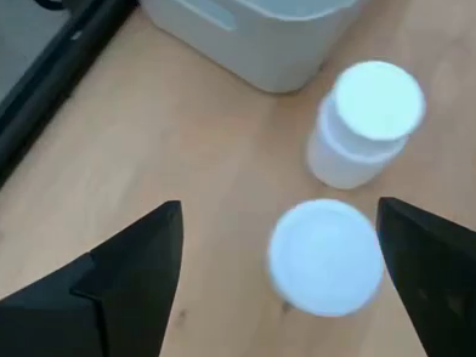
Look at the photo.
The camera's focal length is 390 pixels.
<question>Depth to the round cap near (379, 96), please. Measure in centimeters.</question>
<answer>Close to 15.5 centimeters.</answer>
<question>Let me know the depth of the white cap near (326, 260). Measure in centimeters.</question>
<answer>It's 12.9 centimeters away.</answer>
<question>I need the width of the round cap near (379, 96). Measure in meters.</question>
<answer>Somewhere near 0.035 meters.</answer>
